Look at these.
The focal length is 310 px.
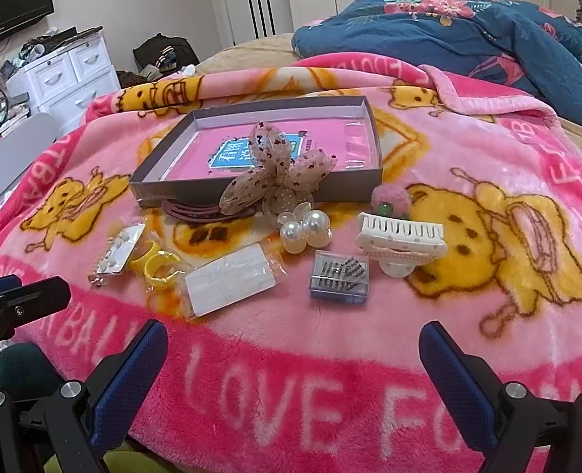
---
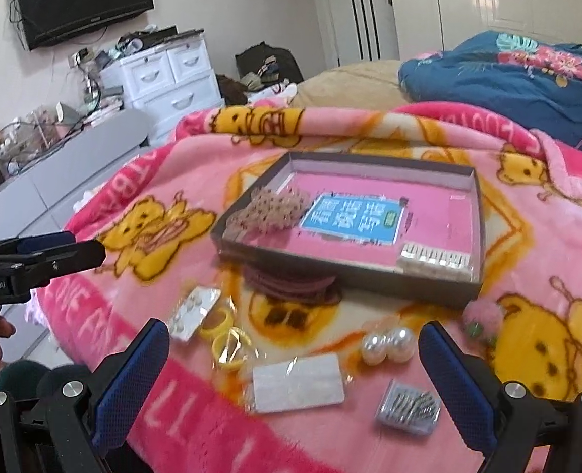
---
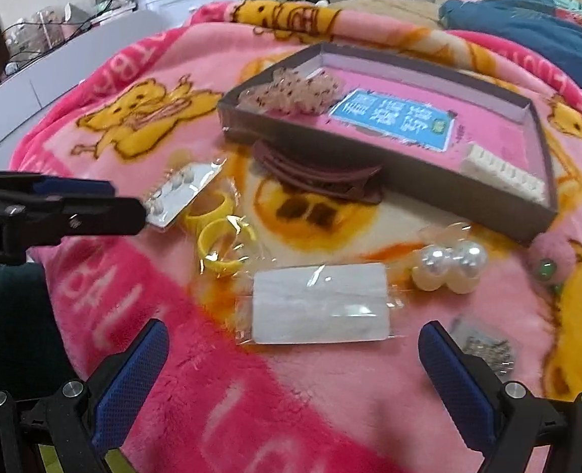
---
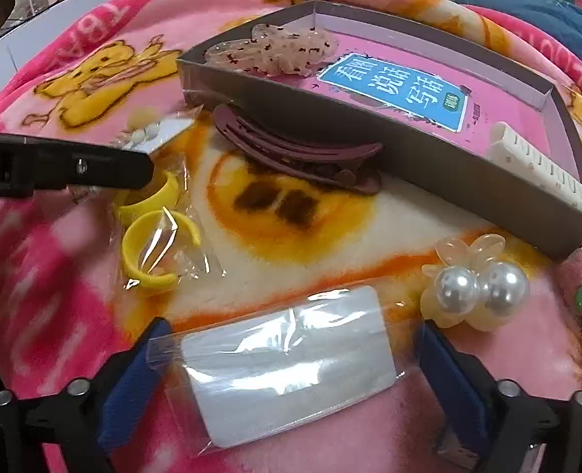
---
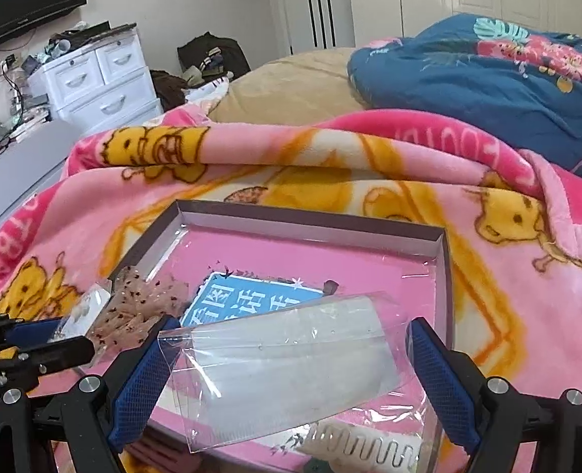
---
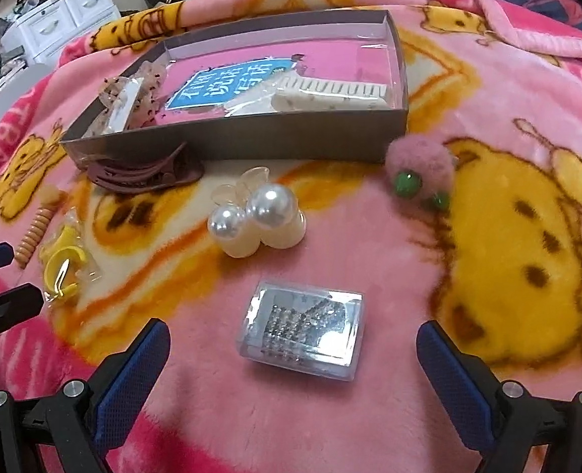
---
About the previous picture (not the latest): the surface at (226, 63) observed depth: 187.1 centimetres
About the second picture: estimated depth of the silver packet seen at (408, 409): 18.1 centimetres
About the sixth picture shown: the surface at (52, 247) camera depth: 16.9 centimetres
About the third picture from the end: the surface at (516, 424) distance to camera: 4.7 centimetres
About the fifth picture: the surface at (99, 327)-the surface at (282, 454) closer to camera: the surface at (282, 454)
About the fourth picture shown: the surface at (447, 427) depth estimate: 8.9 centimetres
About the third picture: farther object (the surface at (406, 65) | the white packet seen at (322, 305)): the surface at (406, 65)
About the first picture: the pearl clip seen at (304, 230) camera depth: 26.2 centimetres
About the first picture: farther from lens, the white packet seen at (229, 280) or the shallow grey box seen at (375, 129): the shallow grey box
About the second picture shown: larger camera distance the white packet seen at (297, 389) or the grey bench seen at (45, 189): the grey bench
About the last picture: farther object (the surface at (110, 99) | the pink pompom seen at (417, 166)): the surface at (110, 99)
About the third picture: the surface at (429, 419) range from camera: 12.0 centimetres
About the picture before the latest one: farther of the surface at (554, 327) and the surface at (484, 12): the surface at (484, 12)
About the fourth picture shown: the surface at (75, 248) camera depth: 13.8 centimetres
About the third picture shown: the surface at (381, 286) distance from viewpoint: 15.1 centimetres
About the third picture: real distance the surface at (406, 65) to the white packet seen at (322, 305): 34.9 centimetres
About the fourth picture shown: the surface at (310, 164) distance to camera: 16.6 centimetres
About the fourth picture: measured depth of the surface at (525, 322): 11.5 centimetres
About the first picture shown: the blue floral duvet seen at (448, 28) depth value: 49.0 centimetres
